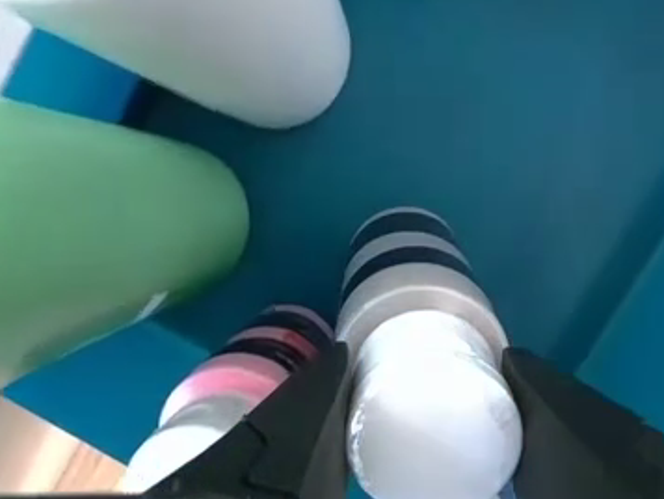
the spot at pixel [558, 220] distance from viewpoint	7.7 inches.
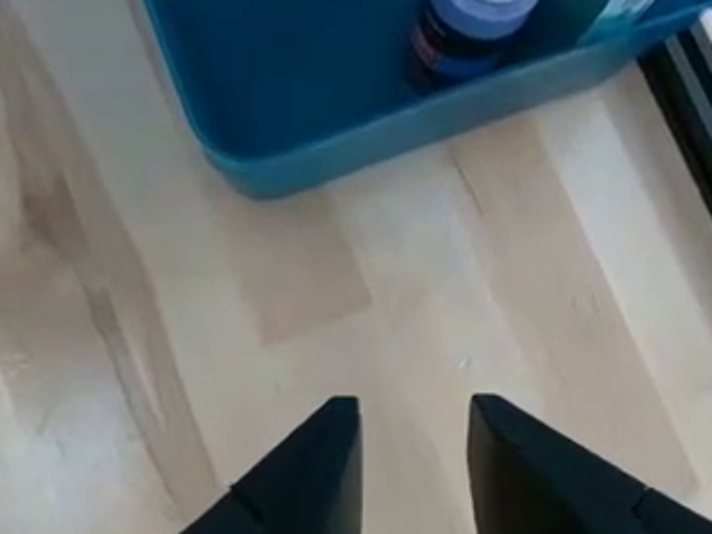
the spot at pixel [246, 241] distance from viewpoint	11.0 inches.
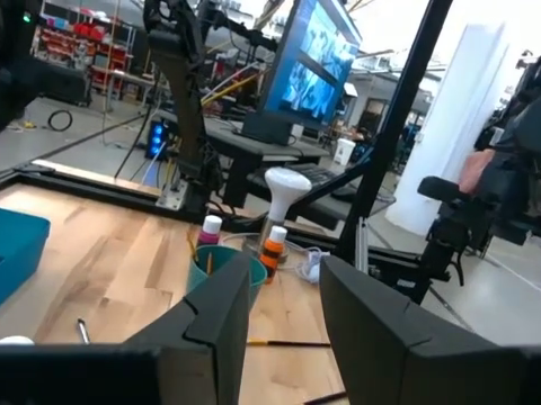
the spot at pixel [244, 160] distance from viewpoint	43.8 inches.
